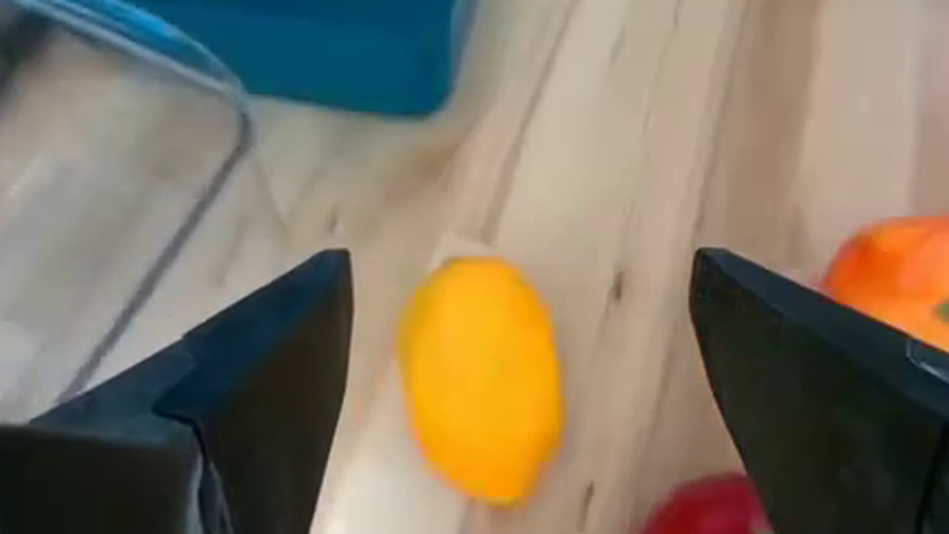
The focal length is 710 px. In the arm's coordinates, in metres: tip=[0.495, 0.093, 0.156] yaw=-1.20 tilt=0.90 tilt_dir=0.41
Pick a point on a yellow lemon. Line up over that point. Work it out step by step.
Yellow lemon: pixel (484, 375)
Spot straight below the gripper: (511, 432)
Offset right in the picture ≈ -0.007 m
Offset up in the picture ≈ 0.016 m
Picture right, in the arm's axes = (cos(yaw), sin(yaw)) = (cos(-1.20), sin(-1.20)) = (0.362, -0.932)
Picture up, in the arm's axes = (-sin(yaw), cos(yaw)) = (0.932, 0.362)
Move = offset right × picture right + offset up × picture up = -0.007 × (0.362, -0.932) + 0.016 × (0.932, 0.362) = (0.012, 0.012) m
Target = tip + move = (0.495, 0.093) + (0.012, 0.012) = (0.507, 0.105) m
Distance to move = √(0.012² + 0.012²) = 0.017 m
Lined up already (within 0.02 m)? 0.017 < 0.02, so yes
